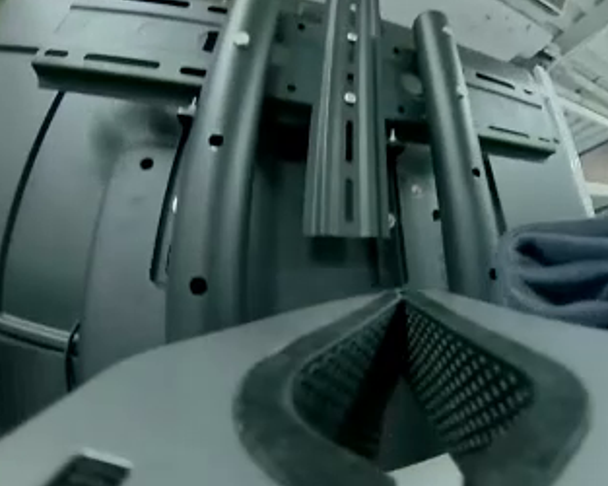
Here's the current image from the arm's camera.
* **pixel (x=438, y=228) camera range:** 31.4 centimetres.
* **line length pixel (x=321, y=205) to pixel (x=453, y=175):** 12.0 centimetres.
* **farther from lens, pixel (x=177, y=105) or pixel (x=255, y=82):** Pixel (x=177, y=105).
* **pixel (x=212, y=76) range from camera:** 20.5 centimetres.
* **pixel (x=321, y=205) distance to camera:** 24.6 centimetres.
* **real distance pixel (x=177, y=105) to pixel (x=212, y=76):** 7.8 centimetres.
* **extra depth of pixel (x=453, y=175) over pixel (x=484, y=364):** 16.4 centimetres.
